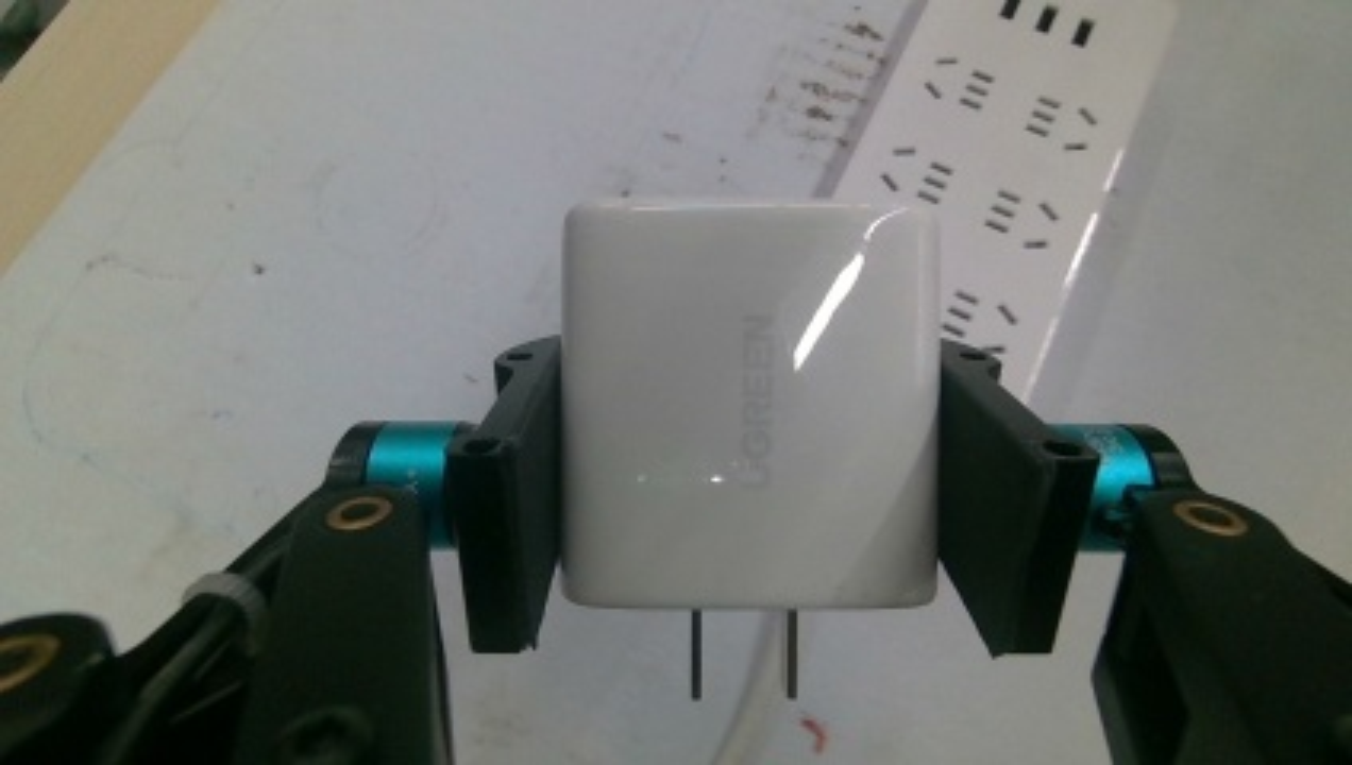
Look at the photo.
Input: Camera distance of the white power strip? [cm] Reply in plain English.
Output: Looks like 25.5 cm.
